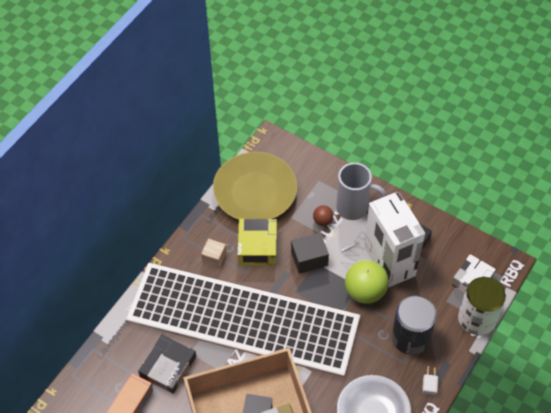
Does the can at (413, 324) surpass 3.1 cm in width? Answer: yep
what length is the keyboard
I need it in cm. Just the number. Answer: 43
